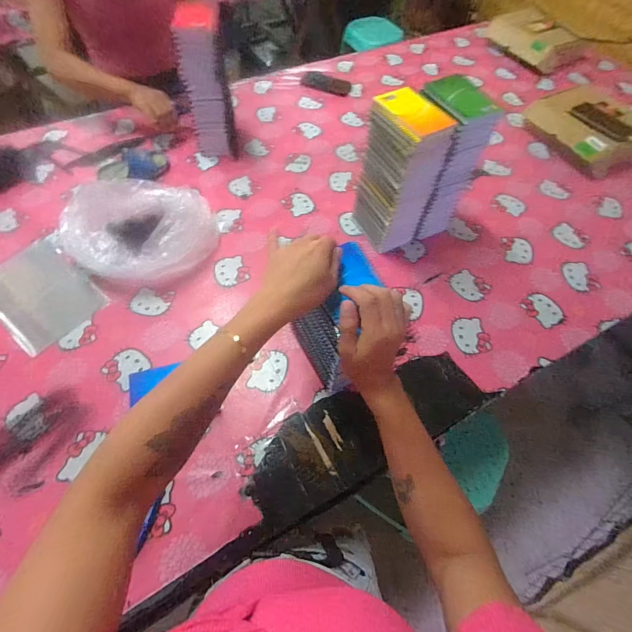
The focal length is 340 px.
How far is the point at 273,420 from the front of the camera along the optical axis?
1.979 feet

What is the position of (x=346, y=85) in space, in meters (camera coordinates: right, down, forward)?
(0.103, -0.788, 1.167)

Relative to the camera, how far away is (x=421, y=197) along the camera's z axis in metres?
0.698

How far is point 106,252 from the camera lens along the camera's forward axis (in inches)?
27.02

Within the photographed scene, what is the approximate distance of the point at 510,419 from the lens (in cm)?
174.0

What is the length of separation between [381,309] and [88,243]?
63.1 cm

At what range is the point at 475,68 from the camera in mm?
1309

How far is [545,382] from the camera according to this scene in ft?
5.579

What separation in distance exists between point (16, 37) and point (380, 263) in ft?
6.566

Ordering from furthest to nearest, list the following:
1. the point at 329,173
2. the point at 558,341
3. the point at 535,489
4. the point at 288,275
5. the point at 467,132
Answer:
the point at 535,489, the point at 329,173, the point at 558,341, the point at 467,132, the point at 288,275

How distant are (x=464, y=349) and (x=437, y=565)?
1.362ft

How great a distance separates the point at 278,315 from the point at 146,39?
1.235 m

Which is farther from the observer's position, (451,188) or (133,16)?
(133,16)

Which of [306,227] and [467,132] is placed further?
[306,227]

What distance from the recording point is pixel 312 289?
15.06 inches

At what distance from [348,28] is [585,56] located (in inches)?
52.22

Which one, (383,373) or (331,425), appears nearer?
(383,373)

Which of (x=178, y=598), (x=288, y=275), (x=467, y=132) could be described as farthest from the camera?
(x=467, y=132)

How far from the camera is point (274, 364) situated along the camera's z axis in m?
0.651

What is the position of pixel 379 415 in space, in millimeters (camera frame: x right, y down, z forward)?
(79, 123, 422)

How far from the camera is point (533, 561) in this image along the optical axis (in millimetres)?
1300

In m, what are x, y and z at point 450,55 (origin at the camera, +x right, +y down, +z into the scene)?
(0.532, -1.028, 1.347)

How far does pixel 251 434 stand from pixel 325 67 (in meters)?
1.326
